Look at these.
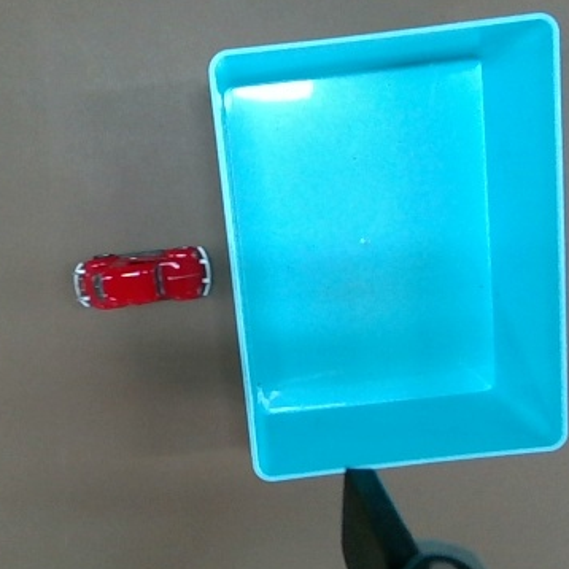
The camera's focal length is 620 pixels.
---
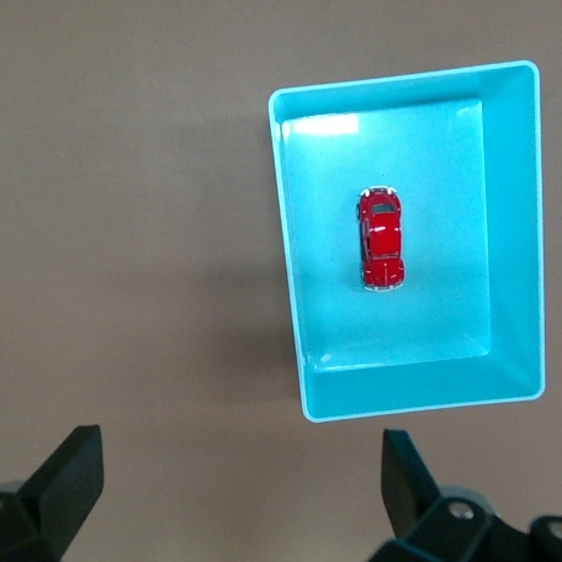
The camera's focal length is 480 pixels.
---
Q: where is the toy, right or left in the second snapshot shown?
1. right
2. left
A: 1.
